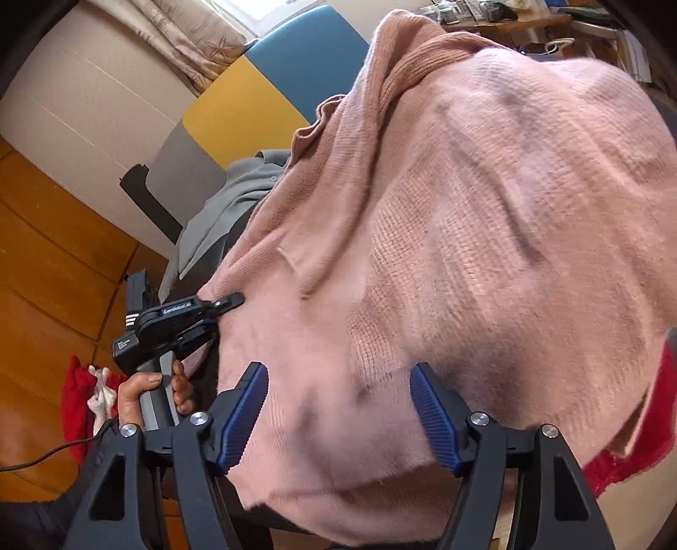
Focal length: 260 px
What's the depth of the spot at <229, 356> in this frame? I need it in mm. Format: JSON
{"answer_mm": 277}
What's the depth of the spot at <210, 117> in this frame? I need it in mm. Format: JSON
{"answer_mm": 768}
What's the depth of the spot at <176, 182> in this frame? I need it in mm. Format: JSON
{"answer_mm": 945}
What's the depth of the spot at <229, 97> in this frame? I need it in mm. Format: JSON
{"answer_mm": 721}
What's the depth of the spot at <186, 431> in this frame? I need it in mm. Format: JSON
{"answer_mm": 67}
